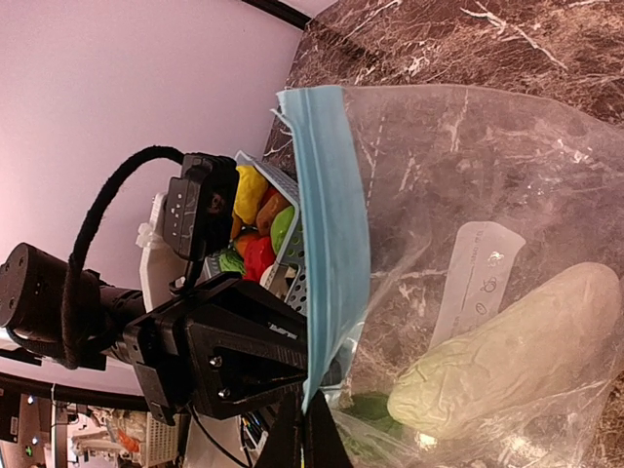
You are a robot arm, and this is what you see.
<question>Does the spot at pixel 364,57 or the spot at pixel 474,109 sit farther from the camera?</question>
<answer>the spot at pixel 364,57</answer>
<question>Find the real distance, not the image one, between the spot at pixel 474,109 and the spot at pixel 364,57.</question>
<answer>0.245 m</answer>
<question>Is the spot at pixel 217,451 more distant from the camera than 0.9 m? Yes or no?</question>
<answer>no</answer>
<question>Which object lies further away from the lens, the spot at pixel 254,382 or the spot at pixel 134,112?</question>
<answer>the spot at pixel 134,112</answer>
